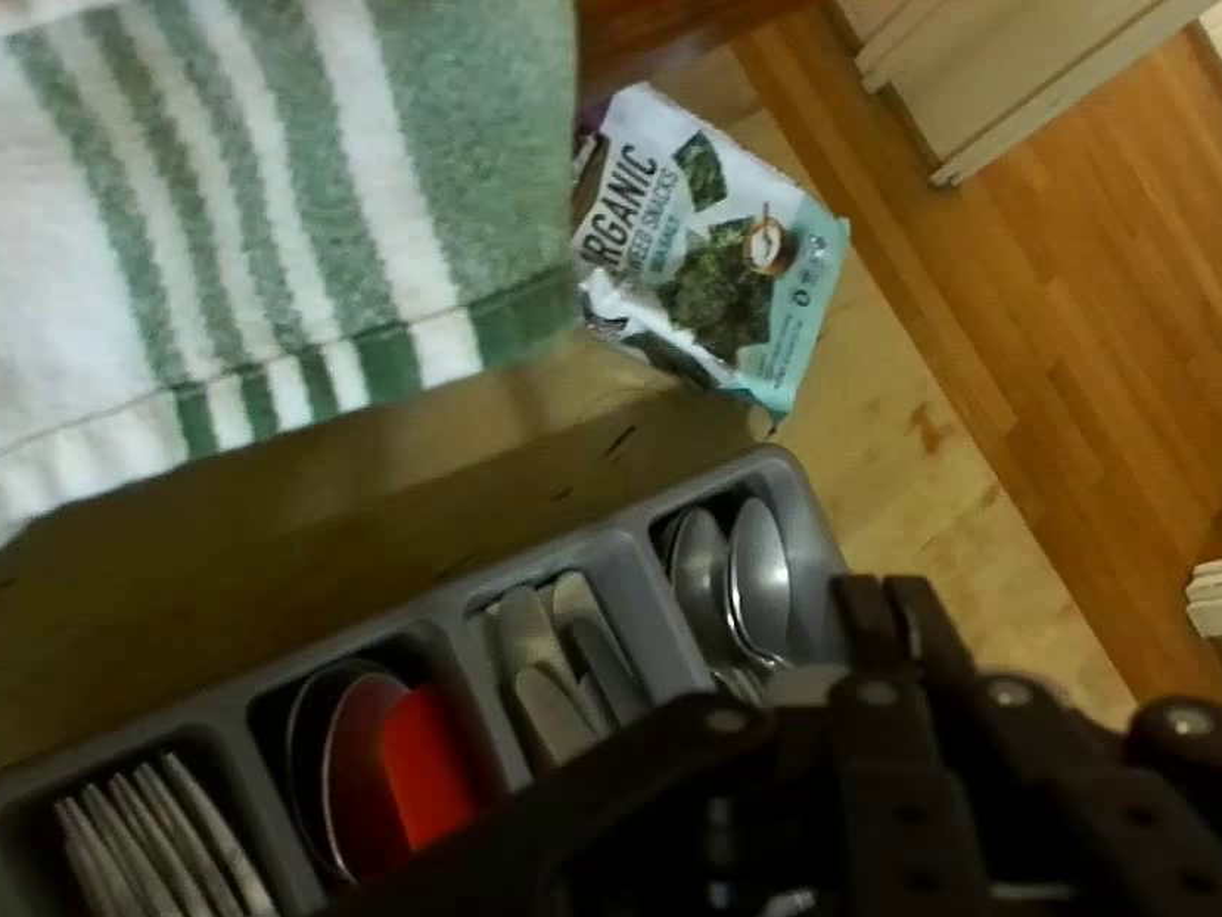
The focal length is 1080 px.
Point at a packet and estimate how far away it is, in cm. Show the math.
Location: (714, 251)
Edges: (641, 354), (751, 152)
Size in the image = √((751 - 641)² + (354 - 152)²) = 230 px
Physical size ≈ 8.4 cm
Distance from the camera = focal length · physical size / size in the image = 1080 · 8.4 / 230 = 39.4 cm
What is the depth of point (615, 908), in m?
0.105
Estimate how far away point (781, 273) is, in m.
0.385
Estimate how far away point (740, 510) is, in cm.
36.0
